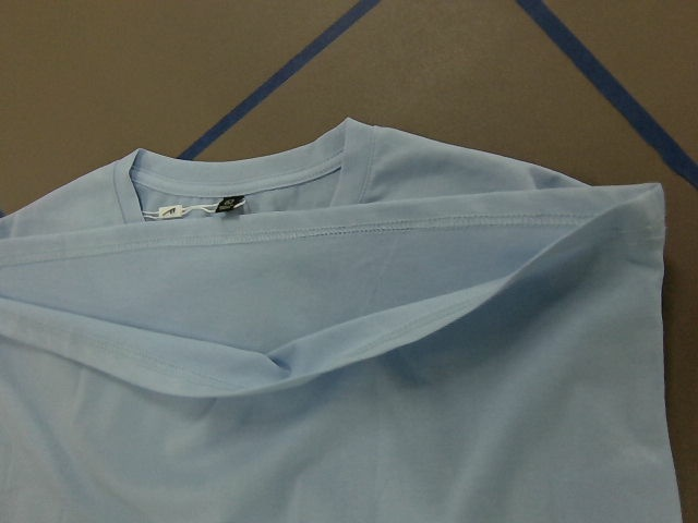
How far is point (67,65) from me, looking through this camera (centimeters)?
~40.5 centimeters.
How far is point (578,396) from me, looking through this camera (centimeters)?
~24.5 centimeters.
How far is point (578,420) from me, looking through this camera (centimeters)?
~24.4 centimeters.
How far is point (360,177) from me, looking through this camera (centimeters)?
~30.2 centimeters.
How far is point (10,219) from me, looking through this camera (centimeters)?
~39.9 centimeters.
How far is point (124,486) from me, looking through this camera (centimeters)?
~32.2 centimeters.
Any idea how far point (578,420) is from point (520,215) (centimeters)?
~10.5 centimeters.
